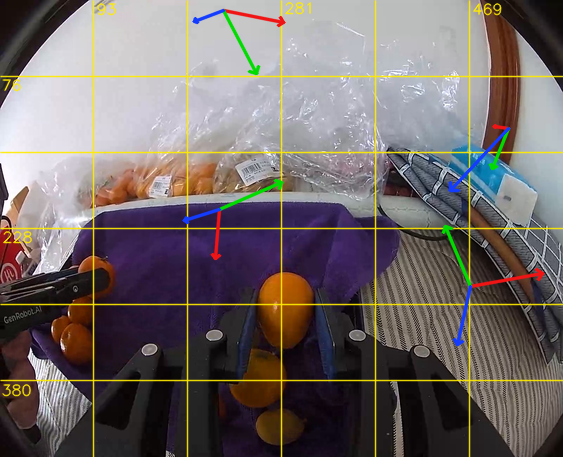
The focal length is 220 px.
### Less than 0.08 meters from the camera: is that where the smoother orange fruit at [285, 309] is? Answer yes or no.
no

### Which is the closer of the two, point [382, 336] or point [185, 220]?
point [382, 336]

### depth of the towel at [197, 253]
approximately 0.198 meters

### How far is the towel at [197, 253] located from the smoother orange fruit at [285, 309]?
approximately 0.128 meters

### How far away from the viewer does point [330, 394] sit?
approximately 0.099 meters

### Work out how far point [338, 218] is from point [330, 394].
approximately 0.137 meters

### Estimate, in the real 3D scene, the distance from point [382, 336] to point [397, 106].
approximately 0.187 meters

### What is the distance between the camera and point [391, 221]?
approximately 0.176 meters

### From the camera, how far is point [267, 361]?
approximately 0.097 meters

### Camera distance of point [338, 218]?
approximately 0.183 meters

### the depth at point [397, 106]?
approximately 0.141 meters

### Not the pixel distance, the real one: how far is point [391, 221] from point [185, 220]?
approximately 0.208 meters

